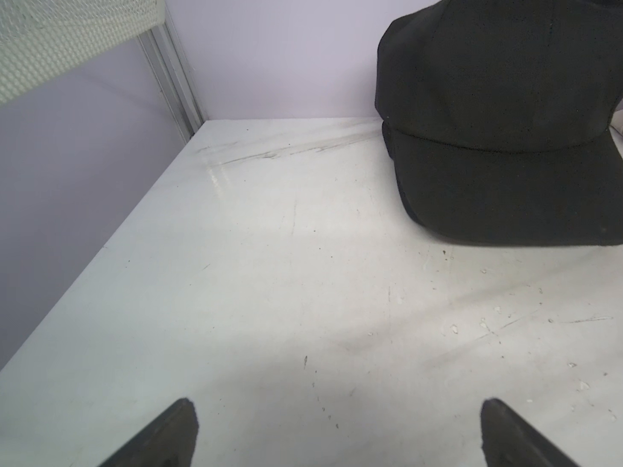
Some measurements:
[INFO] gripper-frame offset to the black cap at pixel column 503, row 79: right: 0.112 meters, up: 0.098 meters, forward: 0.166 meters
